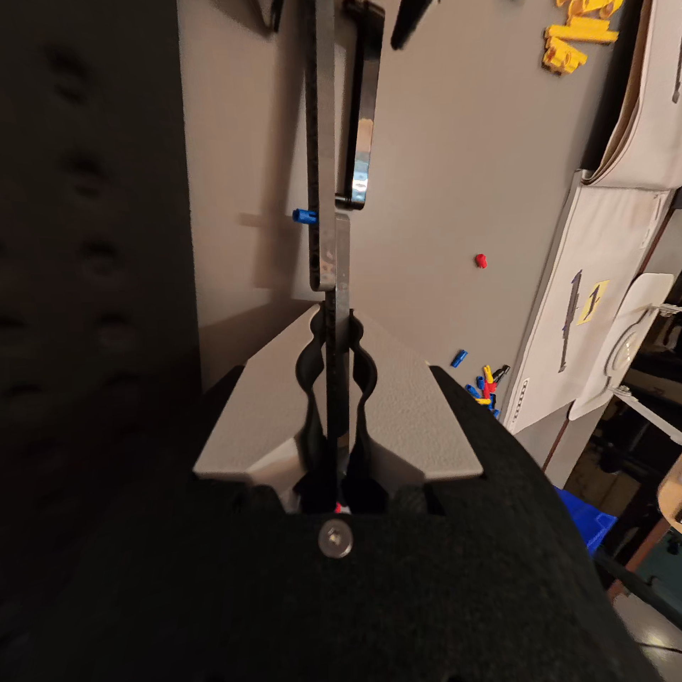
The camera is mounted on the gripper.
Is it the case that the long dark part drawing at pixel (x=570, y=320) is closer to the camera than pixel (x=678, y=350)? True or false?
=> true
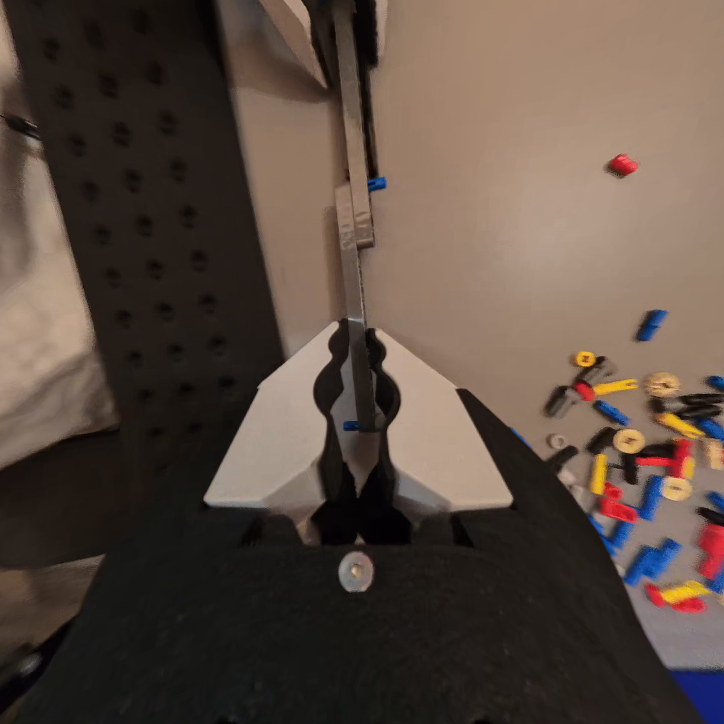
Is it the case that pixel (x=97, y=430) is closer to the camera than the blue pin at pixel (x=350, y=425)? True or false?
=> false
